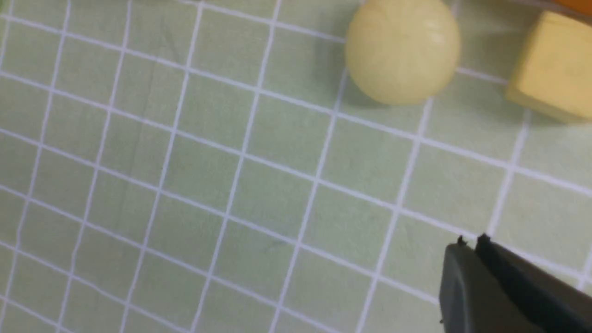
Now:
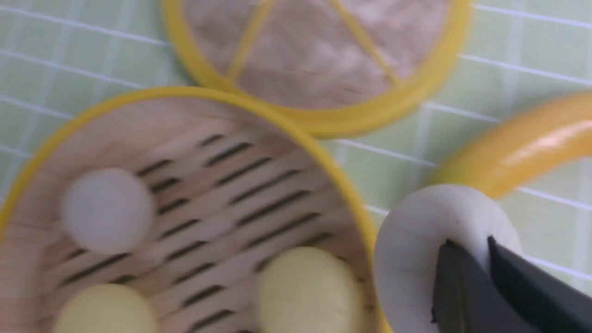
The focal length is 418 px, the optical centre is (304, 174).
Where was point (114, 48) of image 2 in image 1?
out of view
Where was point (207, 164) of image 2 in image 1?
out of view
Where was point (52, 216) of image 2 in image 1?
out of view
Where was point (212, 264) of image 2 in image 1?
out of view
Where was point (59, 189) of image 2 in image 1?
out of view
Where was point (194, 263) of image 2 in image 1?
out of view
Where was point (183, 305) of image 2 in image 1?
out of view
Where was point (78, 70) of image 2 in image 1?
out of view
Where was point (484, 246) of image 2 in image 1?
on the gripper
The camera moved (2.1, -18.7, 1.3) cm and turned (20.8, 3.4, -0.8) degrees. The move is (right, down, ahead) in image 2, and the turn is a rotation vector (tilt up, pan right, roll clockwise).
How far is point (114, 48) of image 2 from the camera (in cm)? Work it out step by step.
Same point in image 1: out of view, so can't triangulate
Depth by eye ≈ 33.8 cm
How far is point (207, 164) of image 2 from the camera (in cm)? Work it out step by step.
Same point in image 1: out of view, so can't triangulate
Depth by eye ≈ 26.4 cm
